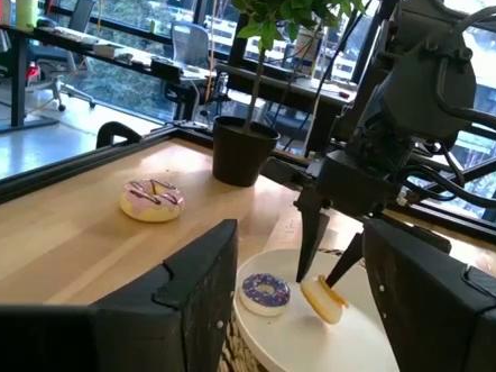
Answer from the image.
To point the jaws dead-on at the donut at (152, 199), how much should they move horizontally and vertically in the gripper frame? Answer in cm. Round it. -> Left: 14 centimeters / down: 12 centimeters
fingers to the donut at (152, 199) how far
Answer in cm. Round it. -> Approx. 35 centimeters
